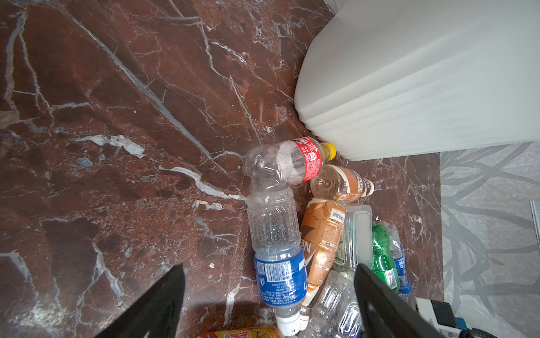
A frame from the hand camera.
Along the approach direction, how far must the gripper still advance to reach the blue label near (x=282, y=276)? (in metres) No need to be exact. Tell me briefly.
0.08 meters forward.

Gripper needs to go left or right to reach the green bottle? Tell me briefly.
Easy: right.

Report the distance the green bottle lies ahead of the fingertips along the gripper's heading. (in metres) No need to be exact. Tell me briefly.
0.16 meters along the approach axis.

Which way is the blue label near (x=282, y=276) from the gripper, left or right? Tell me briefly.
Going by the photo, right.

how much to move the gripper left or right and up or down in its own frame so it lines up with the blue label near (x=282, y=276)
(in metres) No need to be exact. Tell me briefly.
Go 0.02 meters right and 0.11 meters down.

